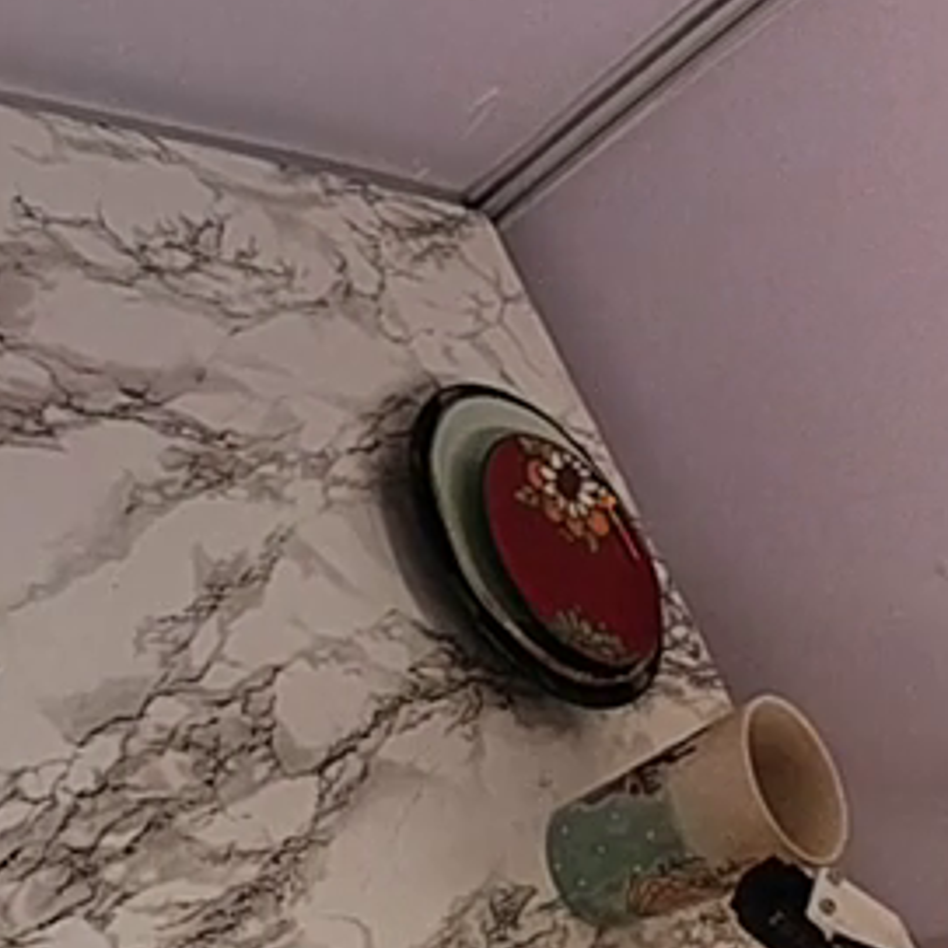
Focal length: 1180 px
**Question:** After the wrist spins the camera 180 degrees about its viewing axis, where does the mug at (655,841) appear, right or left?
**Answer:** Left.

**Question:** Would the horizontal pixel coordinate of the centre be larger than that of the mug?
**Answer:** No.

